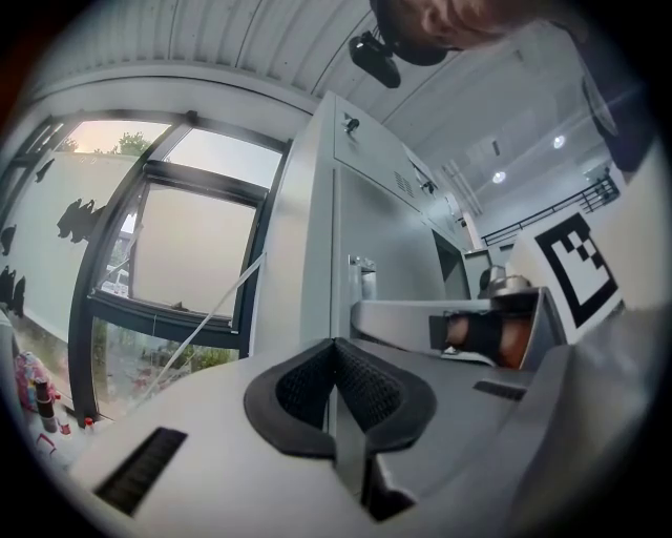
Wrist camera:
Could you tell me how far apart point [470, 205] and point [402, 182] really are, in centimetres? 642.5 centimetres.
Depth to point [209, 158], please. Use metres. 0.835 metres.
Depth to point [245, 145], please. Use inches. 40.3 inches.
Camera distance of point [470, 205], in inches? 171.8 inches.
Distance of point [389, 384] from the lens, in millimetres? 60 millimetres.
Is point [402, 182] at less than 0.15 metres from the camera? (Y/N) N.
